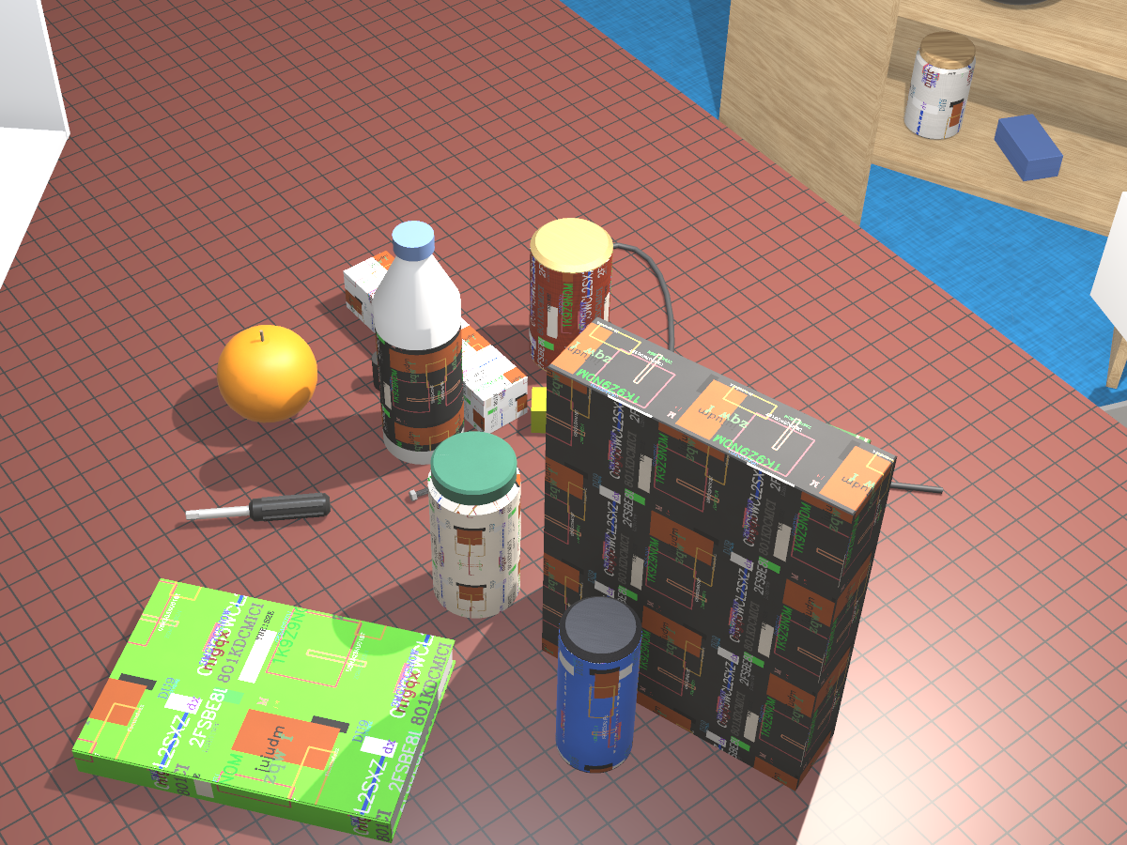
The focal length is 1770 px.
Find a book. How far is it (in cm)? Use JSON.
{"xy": [270, 709], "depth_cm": 120.6}
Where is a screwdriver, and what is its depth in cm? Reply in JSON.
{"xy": [271, 508], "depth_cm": 134.2}
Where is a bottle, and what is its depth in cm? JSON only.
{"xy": [418, 348], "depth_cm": 130.8}
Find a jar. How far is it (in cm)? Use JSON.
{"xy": [474, 524], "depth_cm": 121.2}
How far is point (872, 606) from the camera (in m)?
1.310
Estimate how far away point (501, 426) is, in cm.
142.8
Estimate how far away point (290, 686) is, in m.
1.219
